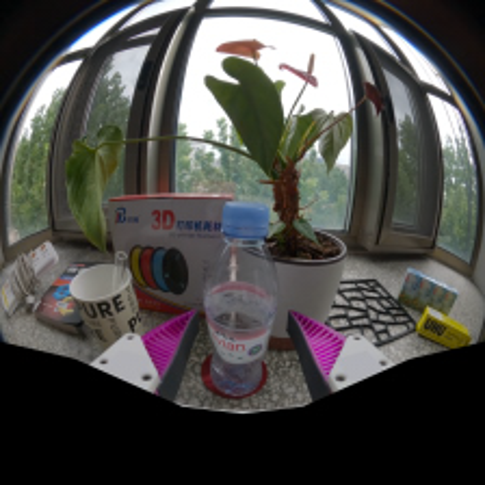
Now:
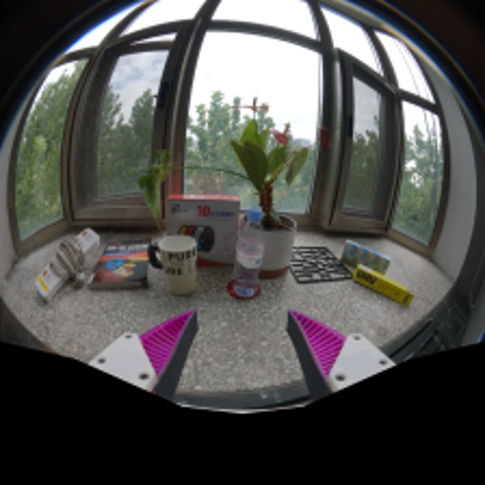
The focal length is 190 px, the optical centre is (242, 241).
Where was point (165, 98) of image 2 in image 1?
[146, 78]
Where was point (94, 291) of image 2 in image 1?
[38, 322]
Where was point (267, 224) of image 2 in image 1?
[290, 246]
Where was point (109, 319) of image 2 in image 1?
hidden
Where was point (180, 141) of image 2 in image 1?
[168, 131]
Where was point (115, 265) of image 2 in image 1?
[63, 294]
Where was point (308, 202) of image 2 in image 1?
[347, 214]
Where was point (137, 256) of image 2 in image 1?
hidden
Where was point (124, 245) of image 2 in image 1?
[85, 268]
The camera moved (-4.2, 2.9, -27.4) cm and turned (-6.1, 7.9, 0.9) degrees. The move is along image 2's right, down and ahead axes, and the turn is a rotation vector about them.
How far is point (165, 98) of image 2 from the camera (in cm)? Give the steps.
In image 1: (146, 78)
Lens distortion: too large to triangulate
Depth by eye ≈ 51.6 cm
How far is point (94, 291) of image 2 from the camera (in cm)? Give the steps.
In image 1: (38, 322)
Lens distortion: too large to triangulate
Depth by eye ≈ 38.6 cm
